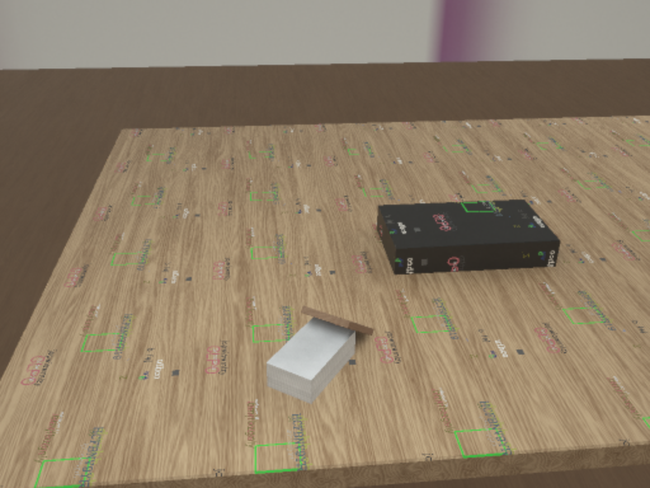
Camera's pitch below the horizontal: 29°
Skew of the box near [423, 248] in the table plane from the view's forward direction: 83°
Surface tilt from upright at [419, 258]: 0°
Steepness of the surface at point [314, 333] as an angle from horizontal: 0°
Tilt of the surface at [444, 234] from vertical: 90°
